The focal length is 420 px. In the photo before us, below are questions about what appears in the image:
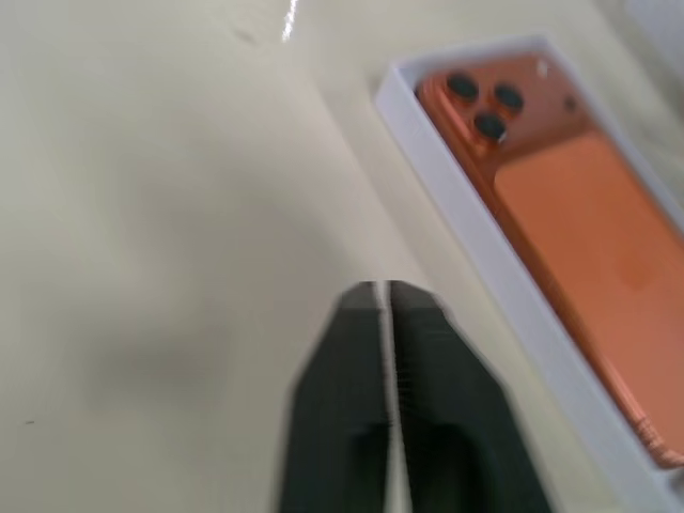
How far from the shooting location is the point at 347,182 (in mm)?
153

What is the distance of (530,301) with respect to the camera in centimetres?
14.2

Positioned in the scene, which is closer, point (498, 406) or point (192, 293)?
point (498, 406)

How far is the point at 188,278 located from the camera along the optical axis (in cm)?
11.9

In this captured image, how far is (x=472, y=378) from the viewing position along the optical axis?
6.6cm

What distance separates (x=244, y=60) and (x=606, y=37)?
23.2cm

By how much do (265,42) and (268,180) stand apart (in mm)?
65

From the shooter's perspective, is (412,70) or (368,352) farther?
(412,70)

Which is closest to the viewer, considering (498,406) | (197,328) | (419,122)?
(498,406)

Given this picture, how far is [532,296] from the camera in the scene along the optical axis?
0.461 feet

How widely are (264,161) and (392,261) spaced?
2.19 inches

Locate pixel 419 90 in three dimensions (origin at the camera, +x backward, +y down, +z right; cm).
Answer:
(-16.1, -6.4, 2.9)

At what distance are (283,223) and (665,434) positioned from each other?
13.4 cm

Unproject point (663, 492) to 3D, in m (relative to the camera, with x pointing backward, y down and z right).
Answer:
(-0.125, 0.071, 0.096)

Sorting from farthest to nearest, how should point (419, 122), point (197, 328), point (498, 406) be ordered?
point (419, 122) → point (197, 328) → point (498, 406)

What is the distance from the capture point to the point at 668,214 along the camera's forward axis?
175 millimetres

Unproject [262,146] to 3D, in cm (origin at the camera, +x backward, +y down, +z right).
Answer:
(-14.7, -3.9, -2.8)

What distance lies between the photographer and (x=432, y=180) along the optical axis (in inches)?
6.32

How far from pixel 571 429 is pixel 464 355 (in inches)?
3.95

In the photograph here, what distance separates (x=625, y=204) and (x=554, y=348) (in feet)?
0.232

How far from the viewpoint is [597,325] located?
0.136 meters

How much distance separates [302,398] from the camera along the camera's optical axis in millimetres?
65
